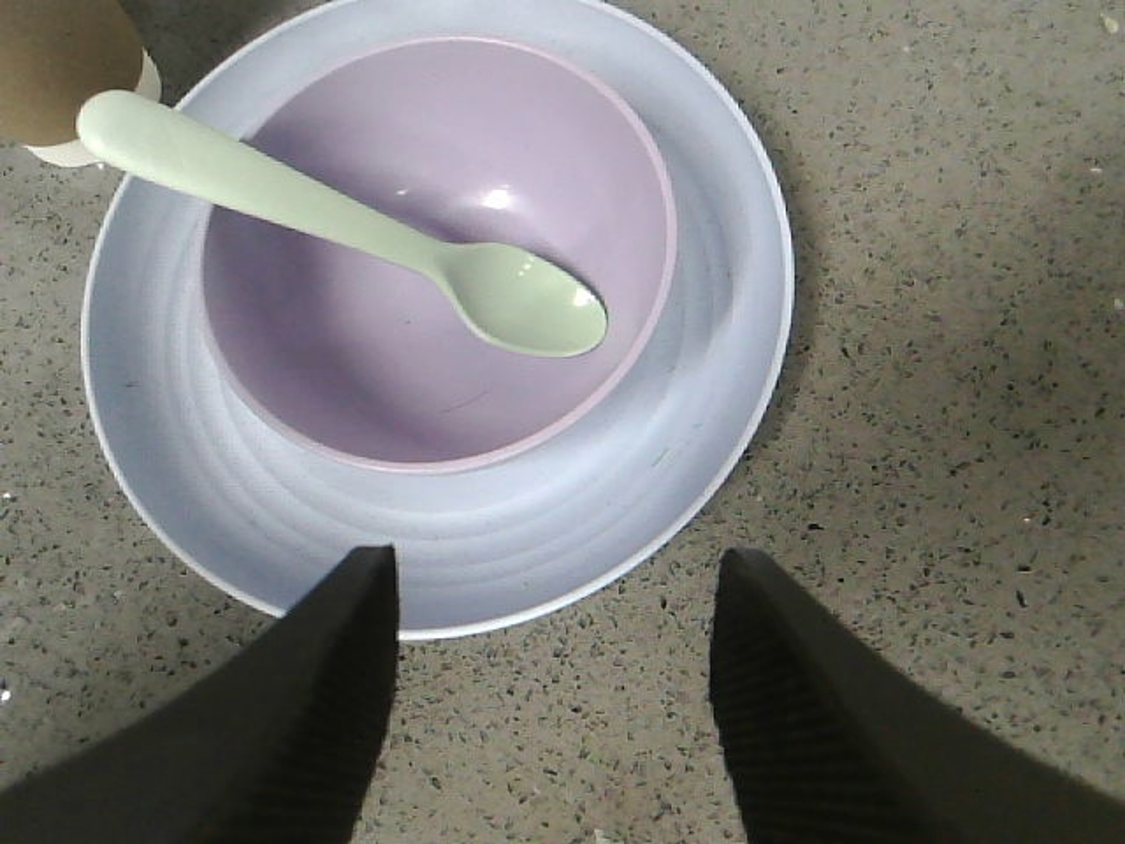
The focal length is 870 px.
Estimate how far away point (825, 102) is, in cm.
30.4
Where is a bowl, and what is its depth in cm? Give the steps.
Location: (479, 139)
Edge pixels: (340, 458), (541, 49)
Span in pixels = sqrt((541 - 340)^2 + (458 - 49)^2) = 456 px
Real span: about 13.5 cm
Distance = focal length * real span / span in pixels = 870 * 13.5 / 456 = 25.8 cm
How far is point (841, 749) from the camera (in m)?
0.08
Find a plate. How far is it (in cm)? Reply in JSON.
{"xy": [501, 544], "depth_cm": 24.6}
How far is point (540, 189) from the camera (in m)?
0.29
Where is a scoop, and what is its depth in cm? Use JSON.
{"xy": [521, 303], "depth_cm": 27.1}
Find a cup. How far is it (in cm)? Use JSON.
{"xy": [67, 51], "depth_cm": 28.7}
